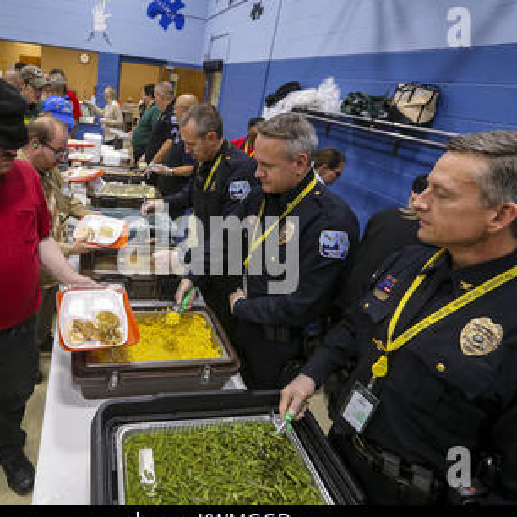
Any idea how far the white foam plate at [90, 311] is from the stainless steel steam tray at [215, 463]?
0.59 metres

Let's figure out how wide the white foam plate at [90, 311] is.
0.21 metres

What depth would a depth sensor at the camera report for the white foam plate at [90, 311]?
1.43 metres

Could you estimate how far the stainless steel steam tray at [215, 463] is from the camera?
1.15 metres

